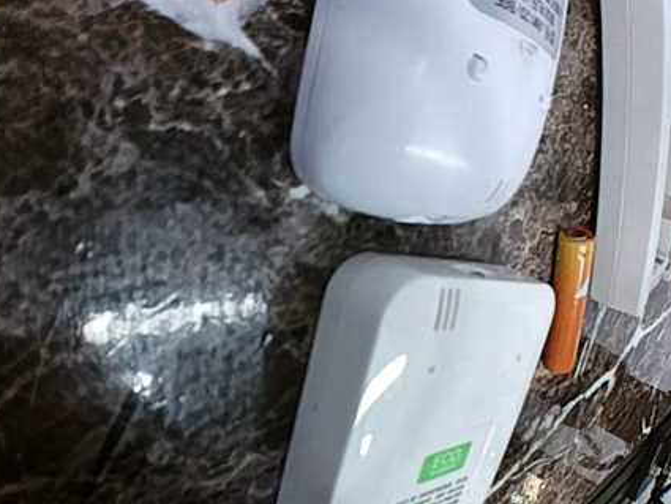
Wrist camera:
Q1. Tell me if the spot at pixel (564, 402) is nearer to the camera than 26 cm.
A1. Yes.

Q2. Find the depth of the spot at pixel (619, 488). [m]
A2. Somewhere near 0.349 m.

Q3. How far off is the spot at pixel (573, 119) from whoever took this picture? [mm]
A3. Looks like 129 mm.

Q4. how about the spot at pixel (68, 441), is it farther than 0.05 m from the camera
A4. Yes.

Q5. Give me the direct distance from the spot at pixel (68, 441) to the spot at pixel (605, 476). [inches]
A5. Estimated: 13.1 in.

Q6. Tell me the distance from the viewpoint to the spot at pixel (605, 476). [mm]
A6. I'd estimate 295 mm.

